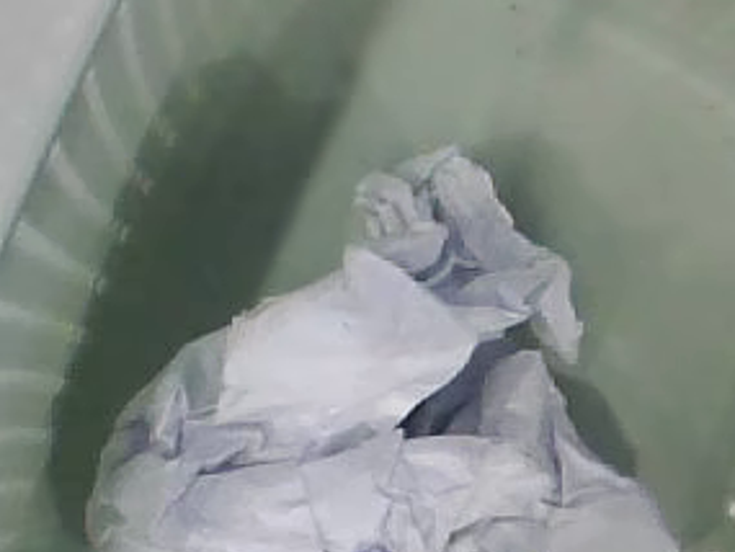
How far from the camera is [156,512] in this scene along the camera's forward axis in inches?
8.55

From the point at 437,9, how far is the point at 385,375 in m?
0.092

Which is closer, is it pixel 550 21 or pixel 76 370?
pixel 76 370

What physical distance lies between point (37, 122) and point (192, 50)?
0.039 meters

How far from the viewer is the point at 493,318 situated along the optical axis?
0.712ft

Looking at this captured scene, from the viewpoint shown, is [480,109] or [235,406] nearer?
[235,406]

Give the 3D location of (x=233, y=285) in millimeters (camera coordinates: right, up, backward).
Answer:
(-27, -2, -257)

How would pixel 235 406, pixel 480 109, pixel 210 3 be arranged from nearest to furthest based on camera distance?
pixel 235 406
pixel 210 3
pixel 480 109

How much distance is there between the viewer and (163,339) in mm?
253

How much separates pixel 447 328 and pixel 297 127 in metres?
0.074

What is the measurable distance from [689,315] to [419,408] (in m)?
0.071

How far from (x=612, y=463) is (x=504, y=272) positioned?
2.43 inches

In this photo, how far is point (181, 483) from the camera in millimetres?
219

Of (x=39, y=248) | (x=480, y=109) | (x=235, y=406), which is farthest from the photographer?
(x=480, y=109)

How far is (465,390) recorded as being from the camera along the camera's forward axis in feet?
0.787

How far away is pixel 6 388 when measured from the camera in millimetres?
206

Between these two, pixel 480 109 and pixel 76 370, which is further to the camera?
pixel 480 109

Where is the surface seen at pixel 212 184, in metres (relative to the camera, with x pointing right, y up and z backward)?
(-0.031, 0.019, -0.256)

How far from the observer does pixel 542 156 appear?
0.271m

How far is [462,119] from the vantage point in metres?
0.268

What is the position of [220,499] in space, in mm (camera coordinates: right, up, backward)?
(-25, -39, -217)

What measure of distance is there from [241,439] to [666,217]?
0.107m

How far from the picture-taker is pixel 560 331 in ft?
0.762
